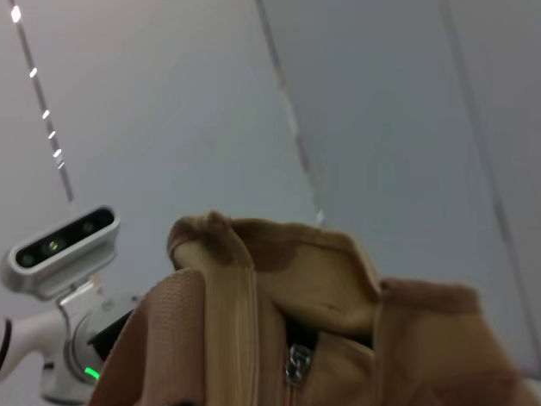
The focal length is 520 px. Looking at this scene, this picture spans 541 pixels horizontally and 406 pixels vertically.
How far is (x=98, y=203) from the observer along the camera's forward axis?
2.653 ft

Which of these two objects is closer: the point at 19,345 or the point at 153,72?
the point at 19,345

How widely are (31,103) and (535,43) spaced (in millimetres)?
673

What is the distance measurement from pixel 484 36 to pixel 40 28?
0.64 m

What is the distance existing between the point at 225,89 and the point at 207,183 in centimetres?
17.0

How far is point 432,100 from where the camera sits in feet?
2.02

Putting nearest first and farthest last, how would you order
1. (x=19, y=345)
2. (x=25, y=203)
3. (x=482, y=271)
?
(x=19, y=345)
(x=482, y=271)
(x=25, y=203)

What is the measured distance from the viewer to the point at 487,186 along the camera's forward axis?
0.58 m

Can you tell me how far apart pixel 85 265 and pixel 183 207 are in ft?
1.56

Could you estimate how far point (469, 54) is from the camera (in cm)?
55.1

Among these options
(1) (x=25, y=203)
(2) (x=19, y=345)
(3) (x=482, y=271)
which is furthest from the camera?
(1) (x=25, y=203)

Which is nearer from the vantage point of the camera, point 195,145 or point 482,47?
point 482,47

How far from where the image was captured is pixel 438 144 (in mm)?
626

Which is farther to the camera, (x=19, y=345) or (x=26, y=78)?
(x=26, y=78)

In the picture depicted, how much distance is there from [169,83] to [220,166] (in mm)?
162

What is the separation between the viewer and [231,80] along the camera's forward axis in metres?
0.92

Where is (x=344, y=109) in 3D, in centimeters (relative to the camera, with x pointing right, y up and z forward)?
(10.9, 13.8, 77.1)

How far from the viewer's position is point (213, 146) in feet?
2.92

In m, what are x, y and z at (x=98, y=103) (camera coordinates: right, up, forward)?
(-0.269, 0.155, 0.826)

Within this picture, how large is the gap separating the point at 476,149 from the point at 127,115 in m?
0.53

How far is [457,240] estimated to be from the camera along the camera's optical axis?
2.097 feet

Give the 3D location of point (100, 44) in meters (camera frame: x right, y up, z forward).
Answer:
(-0.269, 0.251, 0.838)

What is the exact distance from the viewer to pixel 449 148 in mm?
612
